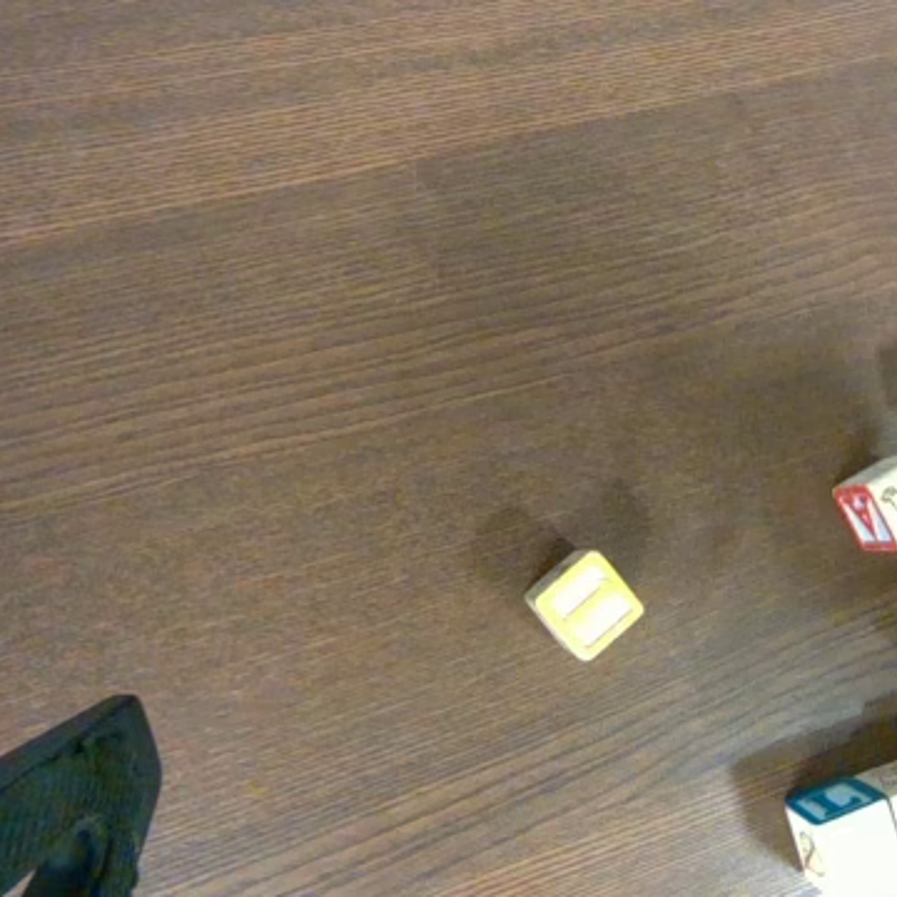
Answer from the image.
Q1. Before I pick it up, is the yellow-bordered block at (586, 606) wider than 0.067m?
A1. No

